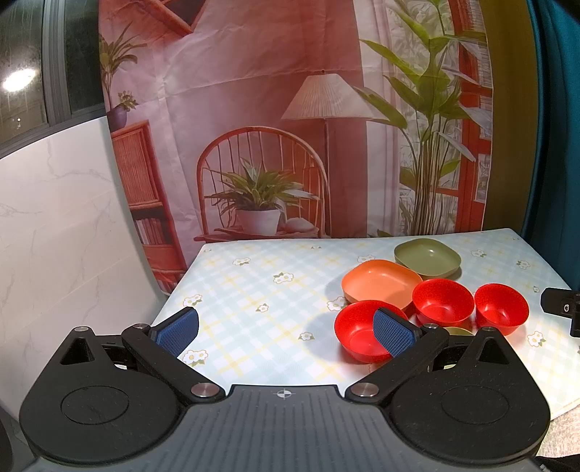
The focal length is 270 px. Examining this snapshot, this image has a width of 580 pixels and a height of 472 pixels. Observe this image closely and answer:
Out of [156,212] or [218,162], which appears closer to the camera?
[218,162]

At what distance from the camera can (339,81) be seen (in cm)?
60.7

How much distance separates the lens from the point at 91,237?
0.924m

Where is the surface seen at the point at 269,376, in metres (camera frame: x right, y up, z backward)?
(-0.023, -0.210, -0.394)

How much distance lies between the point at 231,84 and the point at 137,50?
1.214ft

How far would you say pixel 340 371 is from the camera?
38.5 cm

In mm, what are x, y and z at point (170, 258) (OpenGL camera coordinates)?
(-449, -56, -1015)

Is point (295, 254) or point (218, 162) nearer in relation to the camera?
point (295, 254)

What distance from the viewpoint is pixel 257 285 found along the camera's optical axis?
0.604m

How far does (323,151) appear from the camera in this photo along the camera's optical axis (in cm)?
71.8

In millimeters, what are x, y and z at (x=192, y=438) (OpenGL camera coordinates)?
(-18, -39, -42)

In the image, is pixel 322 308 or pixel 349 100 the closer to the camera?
pixel 322 308

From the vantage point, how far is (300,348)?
438mm

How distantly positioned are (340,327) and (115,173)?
3.473 ft

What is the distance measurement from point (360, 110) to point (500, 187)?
0.522 m

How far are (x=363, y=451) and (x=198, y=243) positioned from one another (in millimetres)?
976

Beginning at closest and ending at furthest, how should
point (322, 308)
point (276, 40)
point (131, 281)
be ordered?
point (322, 308) → point (276, 40) → point (131, 281)

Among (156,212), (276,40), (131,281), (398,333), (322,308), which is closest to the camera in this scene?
(398,333)

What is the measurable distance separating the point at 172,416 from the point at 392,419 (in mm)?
49

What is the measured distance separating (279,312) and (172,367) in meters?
0.464

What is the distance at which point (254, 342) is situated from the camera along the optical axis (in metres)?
0.463

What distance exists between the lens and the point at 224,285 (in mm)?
619

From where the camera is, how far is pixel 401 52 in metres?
0.528
